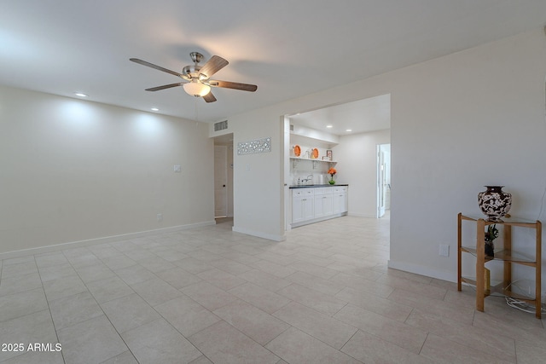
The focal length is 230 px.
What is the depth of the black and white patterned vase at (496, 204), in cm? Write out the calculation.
Edge pixels: (477, 202), (512, 202)
Actual size ~ 29.8 cm
Apparent size = 512 - 477 = 35 px
Depth = focal length * actual size / apparent size = 230 * 29.8 / 35 = 195.8 cm
